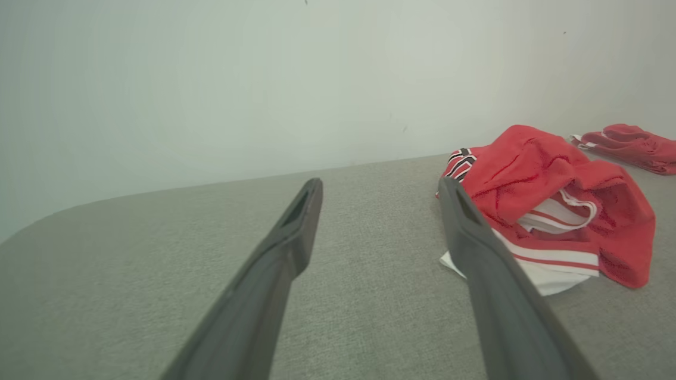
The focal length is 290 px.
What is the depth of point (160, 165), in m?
0.530
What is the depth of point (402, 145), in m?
0.656
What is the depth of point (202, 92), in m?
0.503
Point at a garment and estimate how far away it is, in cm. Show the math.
Position in the image: (550, 201)
Edge pixels: (499, 137), (632, 288)
Size in pixels = sqrt((632 - 499)^2 + (288 - 137)^2) = 201 px
Actual size: about 17.7 cm
Distance = focal length * actual size / size in pixels = 290 * 17.7 / 201 = 25.5 cm
